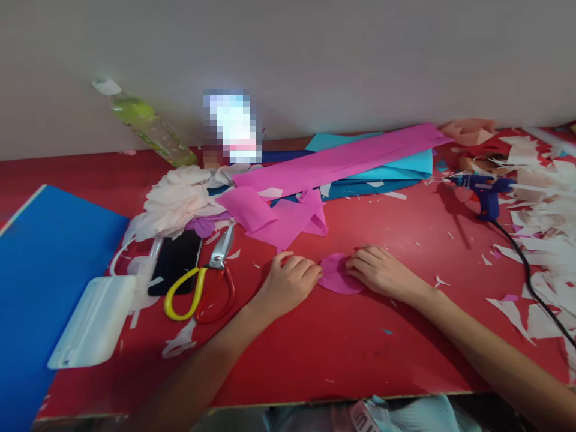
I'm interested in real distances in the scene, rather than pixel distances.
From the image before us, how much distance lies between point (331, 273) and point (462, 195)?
35.7 centimetres

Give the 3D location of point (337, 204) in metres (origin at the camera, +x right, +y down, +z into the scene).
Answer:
(0.107, -0.033, 0.393)

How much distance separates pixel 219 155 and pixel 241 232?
28.5 centimetres

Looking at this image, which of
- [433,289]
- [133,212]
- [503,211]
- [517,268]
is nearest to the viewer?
[433,289]

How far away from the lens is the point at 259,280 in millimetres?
329

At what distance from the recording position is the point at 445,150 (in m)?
0.444

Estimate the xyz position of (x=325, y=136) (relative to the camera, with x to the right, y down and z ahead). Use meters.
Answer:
(0.096, -0.261, 0.466)

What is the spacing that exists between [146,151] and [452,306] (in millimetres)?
794

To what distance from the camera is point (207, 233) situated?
1.249ft

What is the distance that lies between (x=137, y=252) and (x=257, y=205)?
26.3cm

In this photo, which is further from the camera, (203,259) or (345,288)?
(203,259)

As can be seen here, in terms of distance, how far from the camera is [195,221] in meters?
0.400

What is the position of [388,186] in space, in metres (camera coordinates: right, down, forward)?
(0.226, -0.087, 0.404)

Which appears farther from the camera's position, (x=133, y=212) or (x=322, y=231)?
(x=133, y=212)

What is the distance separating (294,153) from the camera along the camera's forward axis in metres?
0.443

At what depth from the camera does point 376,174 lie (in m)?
0.405

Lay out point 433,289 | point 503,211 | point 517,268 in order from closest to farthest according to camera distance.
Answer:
point 433,289
point 517,268
point 503,211

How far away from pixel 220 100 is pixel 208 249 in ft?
1.283

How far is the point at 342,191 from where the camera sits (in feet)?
1.332

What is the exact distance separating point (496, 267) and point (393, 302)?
0.205 meters

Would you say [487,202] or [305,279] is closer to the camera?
[305,279]

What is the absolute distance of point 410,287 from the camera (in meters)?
0.246

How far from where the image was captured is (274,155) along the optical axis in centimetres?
45.0
